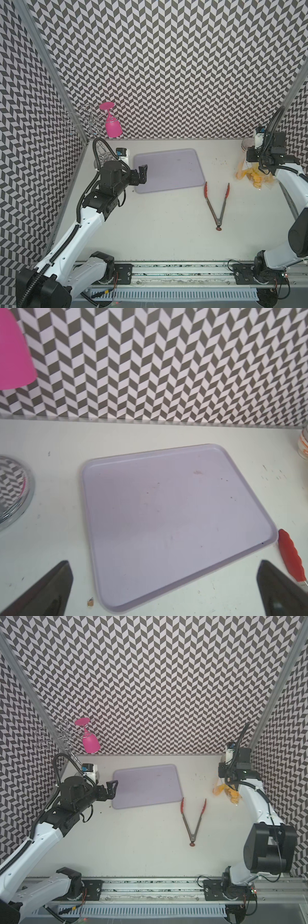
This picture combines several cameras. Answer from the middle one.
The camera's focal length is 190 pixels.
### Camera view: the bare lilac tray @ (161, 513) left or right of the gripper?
I'd say right.

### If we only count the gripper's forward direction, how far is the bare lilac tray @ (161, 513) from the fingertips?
The bare lilac tray @ (161, 513): 23.0 centimeters.

